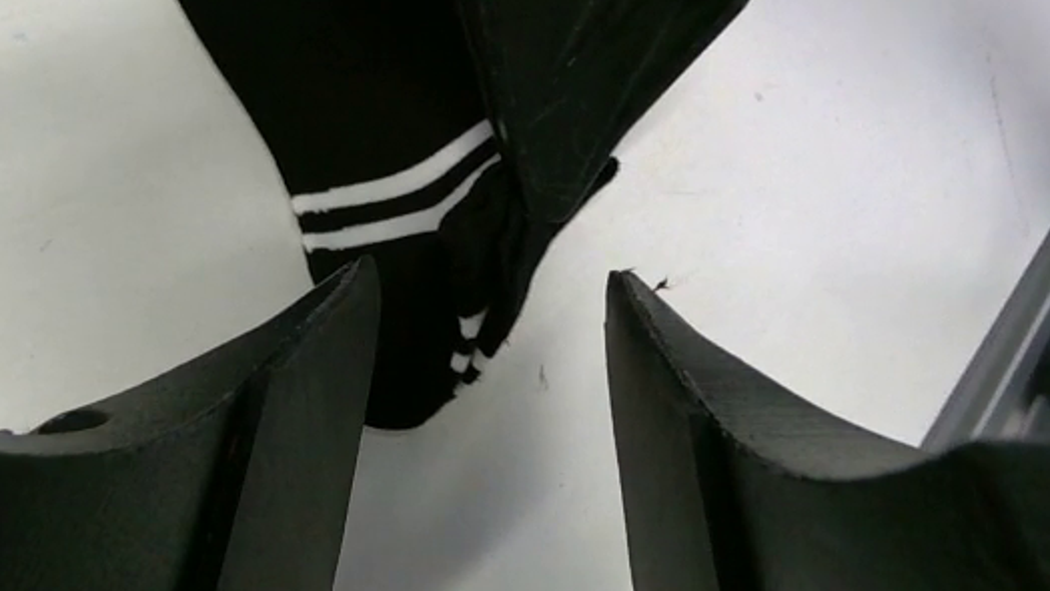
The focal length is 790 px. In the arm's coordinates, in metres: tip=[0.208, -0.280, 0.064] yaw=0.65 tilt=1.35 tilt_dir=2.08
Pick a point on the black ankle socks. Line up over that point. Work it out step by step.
Black ankle socks: pixel (315, 47)
Where the gripper would land: (388, 338)
Error right in the image ~ -0.028 m
Error up in the image ~ 0.071 m
Image right, in the arm's axes = (cos(yaw), sin(yaw)) = (cos(0.65), sin(0.65)) = (0.796, 0.605)
Image up, in the arm's axes = (-sin(yaw), cos(yaw)) = (-0.605, 0.796)
Move = error right * image right + error up * image up = -0.028 * (0.796, 0.605) + 0.071 * (-0.605, 0.796) = (-0.065, 0.040) m
Goal = tip + move = (0.208, -0.280) + (-0.065, 0.040) = (0.143, -0.240) m
Distance to move = sqrt((-0.065)**2 + 0.040**2) = 0.076 m
Lined up before the move (within 0.02 m)? 0.076 >= 0.02, so no
